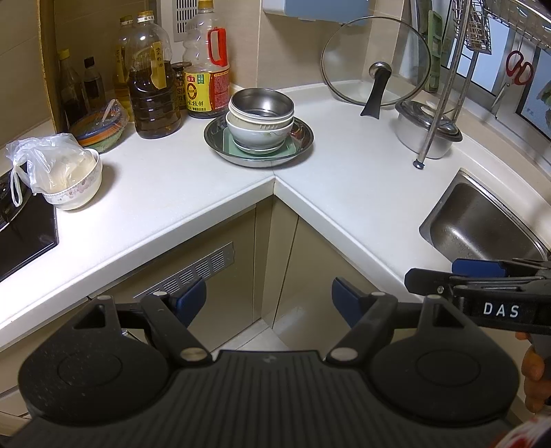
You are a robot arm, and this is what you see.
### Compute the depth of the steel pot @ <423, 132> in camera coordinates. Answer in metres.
0.504 m from the camera.

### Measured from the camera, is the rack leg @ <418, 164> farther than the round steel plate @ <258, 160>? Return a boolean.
true

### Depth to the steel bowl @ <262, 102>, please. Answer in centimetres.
Roughly 46.4 cm.

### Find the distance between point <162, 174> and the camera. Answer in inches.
17.1 in or so.

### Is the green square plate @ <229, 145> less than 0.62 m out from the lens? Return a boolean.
true

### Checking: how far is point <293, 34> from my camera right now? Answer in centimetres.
The camera is 50.7 cm from point <293, 34>.

